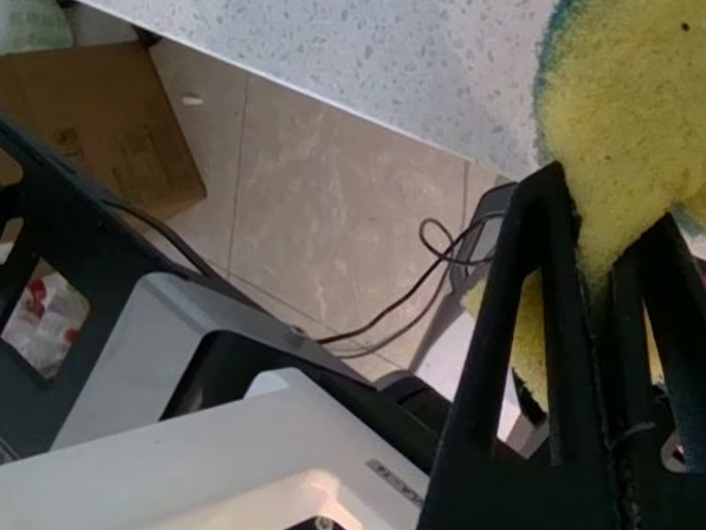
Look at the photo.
foreground pick, the point at (275,397) vs the point at (404,183): The point at (275,397).
foreground pick, the point at (29,14) vs the point at (412,203): The point at (412,203).
deeper of the point at (361,505) and the point at (267,254): The point at (267,254).
the point at (390,529) depth: 0.39 m.
